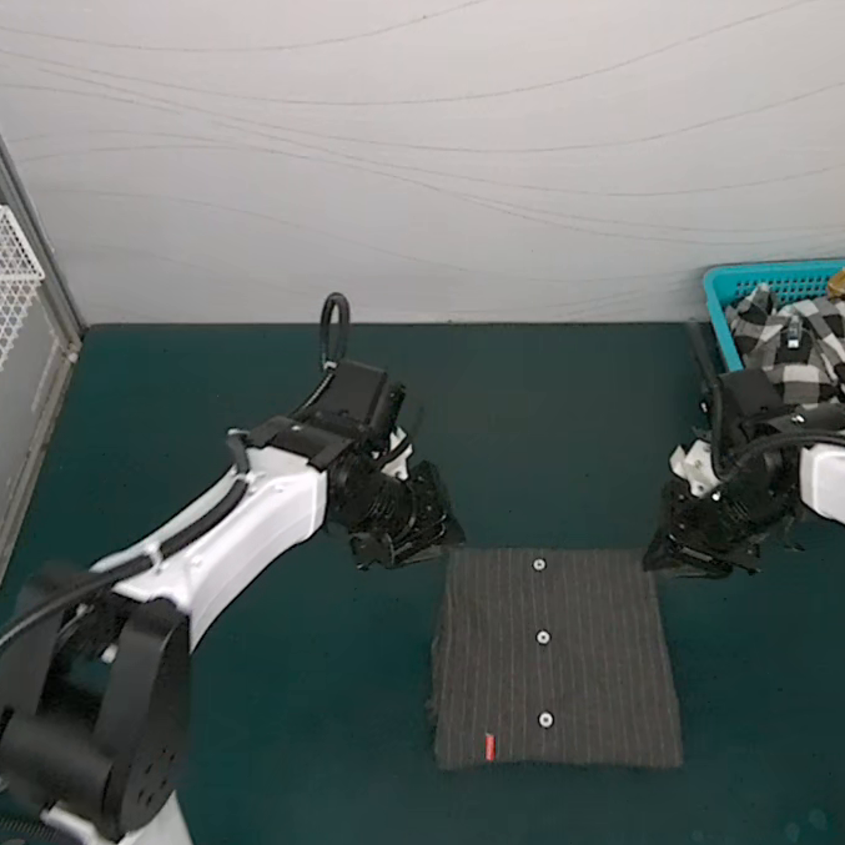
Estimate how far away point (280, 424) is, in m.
0.690
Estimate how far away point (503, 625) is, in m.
0.925
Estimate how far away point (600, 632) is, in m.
0.925
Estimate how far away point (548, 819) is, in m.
0.838
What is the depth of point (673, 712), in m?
0.871
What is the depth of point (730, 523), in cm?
79.7
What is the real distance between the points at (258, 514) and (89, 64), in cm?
64.9
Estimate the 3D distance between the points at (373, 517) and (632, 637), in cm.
32.2
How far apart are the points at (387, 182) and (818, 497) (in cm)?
66.6
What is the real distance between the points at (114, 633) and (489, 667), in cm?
46.3
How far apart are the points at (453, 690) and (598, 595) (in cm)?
18.6
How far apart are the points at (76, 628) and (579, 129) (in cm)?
77.7
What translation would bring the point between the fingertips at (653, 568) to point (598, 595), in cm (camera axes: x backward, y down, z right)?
-4.0, 3.6, -5.0
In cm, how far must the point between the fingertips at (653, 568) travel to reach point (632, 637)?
7.3
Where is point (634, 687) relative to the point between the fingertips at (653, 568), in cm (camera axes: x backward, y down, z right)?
3.5, 10.9, -2.5
